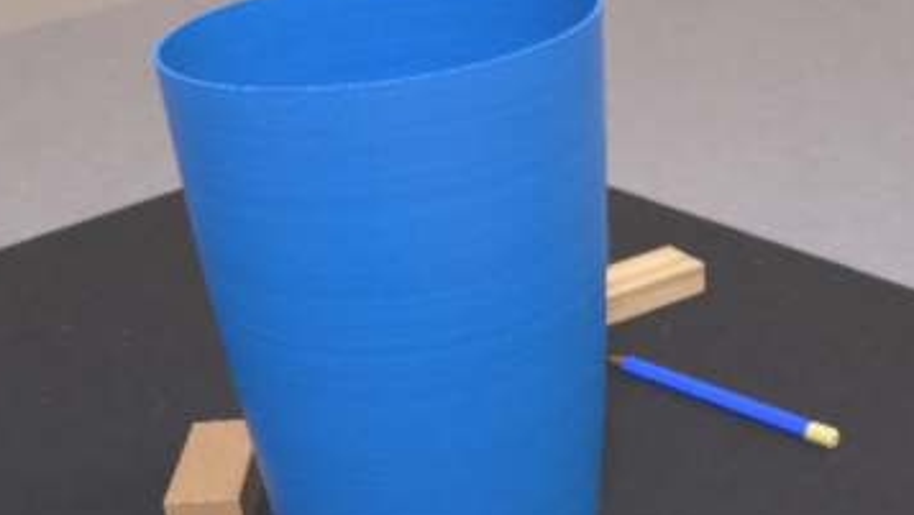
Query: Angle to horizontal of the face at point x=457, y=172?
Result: 89 degrees.
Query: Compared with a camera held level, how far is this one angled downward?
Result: 24 degrees.
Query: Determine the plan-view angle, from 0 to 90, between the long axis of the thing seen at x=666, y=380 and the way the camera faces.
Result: 42 degrees.
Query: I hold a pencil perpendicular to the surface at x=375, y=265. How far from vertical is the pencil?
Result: 89 degrees.
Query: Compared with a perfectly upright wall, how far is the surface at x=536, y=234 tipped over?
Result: 1 degree.
